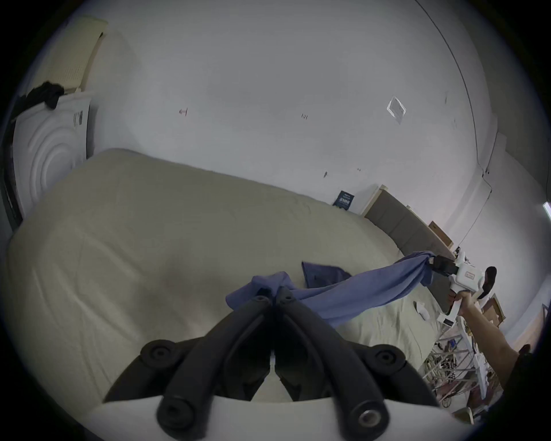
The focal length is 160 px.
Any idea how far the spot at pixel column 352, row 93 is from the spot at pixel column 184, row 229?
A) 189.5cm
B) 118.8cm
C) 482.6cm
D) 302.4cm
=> B) 118.8cm
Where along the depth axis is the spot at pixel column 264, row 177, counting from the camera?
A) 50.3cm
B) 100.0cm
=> B) 100.0cm
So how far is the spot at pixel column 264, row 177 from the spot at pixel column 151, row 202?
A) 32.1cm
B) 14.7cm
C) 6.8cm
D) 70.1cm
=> D) 70.1cm
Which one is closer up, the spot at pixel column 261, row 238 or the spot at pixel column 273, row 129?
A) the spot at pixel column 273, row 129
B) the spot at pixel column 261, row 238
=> B) the spot at pixel column 261, row 238
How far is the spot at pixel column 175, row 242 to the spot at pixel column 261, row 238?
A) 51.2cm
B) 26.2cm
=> B) 26.2cm
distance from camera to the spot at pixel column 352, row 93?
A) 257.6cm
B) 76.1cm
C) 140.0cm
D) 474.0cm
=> B) 76.1cm
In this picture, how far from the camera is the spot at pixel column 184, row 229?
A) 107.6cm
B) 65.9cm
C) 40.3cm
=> C) 40.3cm
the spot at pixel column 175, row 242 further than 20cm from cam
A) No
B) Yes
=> B) Yes
